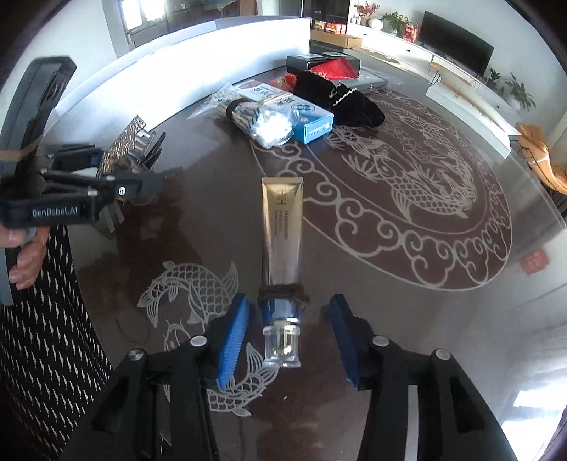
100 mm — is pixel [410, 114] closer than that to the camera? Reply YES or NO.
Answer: NO
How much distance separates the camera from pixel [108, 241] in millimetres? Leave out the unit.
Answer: 156
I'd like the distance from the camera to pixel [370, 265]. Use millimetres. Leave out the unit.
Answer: 149
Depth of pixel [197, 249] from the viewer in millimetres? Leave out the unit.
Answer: 154
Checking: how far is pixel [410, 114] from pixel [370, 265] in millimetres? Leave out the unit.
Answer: 268
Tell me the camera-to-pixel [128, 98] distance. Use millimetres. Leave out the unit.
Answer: 163
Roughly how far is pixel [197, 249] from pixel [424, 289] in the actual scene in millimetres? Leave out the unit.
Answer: 175
